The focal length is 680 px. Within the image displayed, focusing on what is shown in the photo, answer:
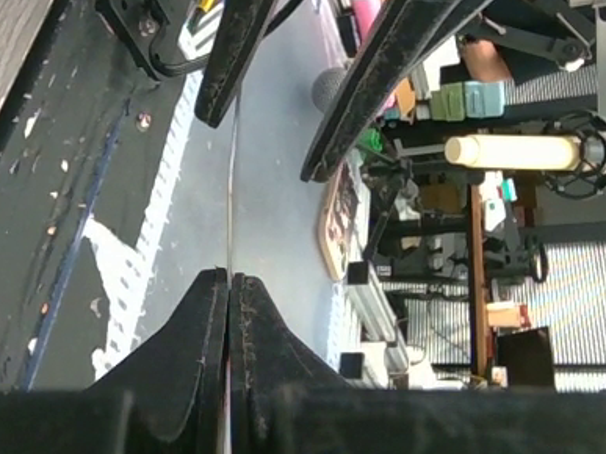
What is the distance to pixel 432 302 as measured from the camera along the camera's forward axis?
3.871 meters

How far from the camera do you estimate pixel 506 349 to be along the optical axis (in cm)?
275.3

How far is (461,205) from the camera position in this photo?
12.706ft

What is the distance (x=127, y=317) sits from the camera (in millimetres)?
356

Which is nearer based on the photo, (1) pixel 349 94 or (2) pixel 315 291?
(1) pixel 349 94

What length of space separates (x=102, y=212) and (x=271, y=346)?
0.266 meters

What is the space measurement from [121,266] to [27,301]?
0.073 meters

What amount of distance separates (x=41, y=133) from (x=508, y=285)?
3.387 m

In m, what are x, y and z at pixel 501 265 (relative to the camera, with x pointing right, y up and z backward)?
(0.926, -0.178, -3.301)

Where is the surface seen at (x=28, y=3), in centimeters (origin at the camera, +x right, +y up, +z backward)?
(-12.8, 10.4, -29.9)

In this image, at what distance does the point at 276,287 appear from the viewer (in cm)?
57.5

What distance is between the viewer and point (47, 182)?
304mm

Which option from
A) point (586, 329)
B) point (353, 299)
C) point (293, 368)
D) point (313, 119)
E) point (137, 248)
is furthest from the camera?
point (586, 329)

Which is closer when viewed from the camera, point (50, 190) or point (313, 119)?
point (50, 190)

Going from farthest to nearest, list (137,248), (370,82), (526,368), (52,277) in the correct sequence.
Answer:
(526,368), (137,248), (52,277), (370,82)

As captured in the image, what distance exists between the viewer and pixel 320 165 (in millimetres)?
141

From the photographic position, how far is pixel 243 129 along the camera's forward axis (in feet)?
1.739

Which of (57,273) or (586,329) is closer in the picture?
(57,273)

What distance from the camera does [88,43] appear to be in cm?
34.3

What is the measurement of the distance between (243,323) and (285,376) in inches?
0.84

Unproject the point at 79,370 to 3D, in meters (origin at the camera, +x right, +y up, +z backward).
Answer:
(-0.106, -0.068, -0.312)

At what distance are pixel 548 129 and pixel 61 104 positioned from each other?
1.899ft

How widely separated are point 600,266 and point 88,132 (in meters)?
4.244
